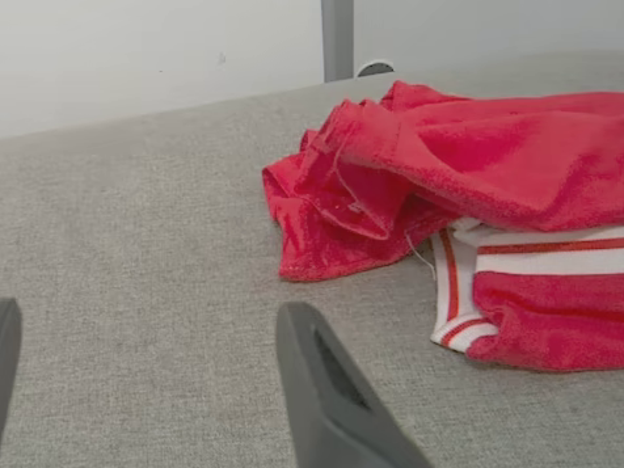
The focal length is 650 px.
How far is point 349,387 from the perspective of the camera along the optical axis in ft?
0.310

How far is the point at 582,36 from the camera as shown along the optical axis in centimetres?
78.7

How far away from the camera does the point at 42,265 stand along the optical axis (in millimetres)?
304

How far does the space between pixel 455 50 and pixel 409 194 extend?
517 mm

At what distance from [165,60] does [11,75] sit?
16.3cm

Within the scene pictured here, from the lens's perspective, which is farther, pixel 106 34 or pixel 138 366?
pixel 106 34

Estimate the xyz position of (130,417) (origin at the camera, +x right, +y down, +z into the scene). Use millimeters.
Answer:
(-68, 70, 236)

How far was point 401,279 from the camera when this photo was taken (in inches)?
11.62

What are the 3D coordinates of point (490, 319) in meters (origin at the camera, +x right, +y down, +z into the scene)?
(0.064, 0.032, 0.264)

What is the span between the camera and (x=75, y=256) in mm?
310

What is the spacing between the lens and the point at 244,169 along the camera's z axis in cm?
37.2

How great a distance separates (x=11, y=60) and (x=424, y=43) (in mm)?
442

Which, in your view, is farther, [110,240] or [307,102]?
[307,102]

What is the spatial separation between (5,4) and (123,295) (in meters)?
0.450

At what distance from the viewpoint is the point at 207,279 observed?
29.4cm

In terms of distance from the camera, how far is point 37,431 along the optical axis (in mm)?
229

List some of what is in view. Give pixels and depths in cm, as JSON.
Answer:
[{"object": "garment", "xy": [602, 209], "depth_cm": 25.9}]

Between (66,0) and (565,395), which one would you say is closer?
(565,395)
